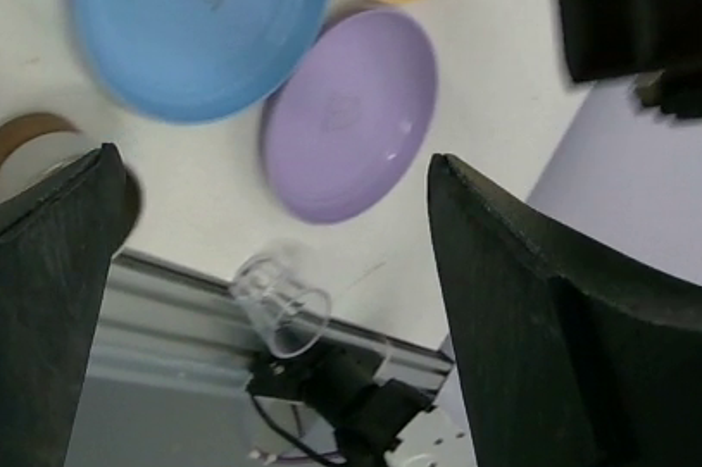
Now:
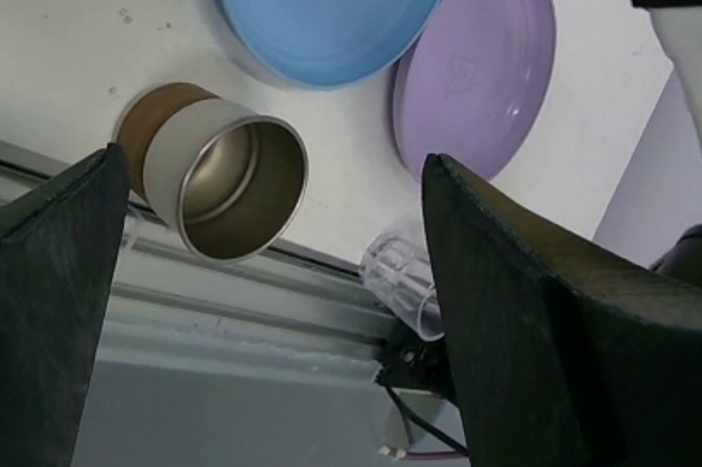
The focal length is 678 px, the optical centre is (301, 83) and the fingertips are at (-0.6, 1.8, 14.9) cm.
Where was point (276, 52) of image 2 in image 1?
[142, 88]
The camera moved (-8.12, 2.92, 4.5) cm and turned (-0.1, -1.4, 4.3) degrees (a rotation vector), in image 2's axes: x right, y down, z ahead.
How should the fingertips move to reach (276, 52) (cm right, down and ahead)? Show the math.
Same point in image 1: (142, 88)
Lens distortion: small
With the camera's turn undone = (142, 88) rotated by (0.1, 1.4, -4.3) degrees = (160, 98)
Shift in x = 160 - 276 = -116 px
Pixels from centre = 160 - 301 = -141 px
Depth = (focal length · move right - pixels from centre · move ahead) / shift = (678 · (-8.12) - (-141) · 4.5) / (-116) = (-5505.36 - (-634.5)) / (-116) = -4870.86 / (-116) = 42.0 cm
Right of the camera = (x - centre x) · depth / focal length = (276 - 301) · 42.0 / 678 = -1.5 cm
Down from the camera = (y - centre y) · depth / focal length = (52 - 83) · 42.0 / 678 = -1.9 cm
From the fingertips = (right, down, depth) - fingertips = (-1.5, -1.9, 42.0) - (-0.6, 1.8, 14.9) = (-0.9, -3.7, 27.1) cm
Would the fingertips close on that exact spot? no
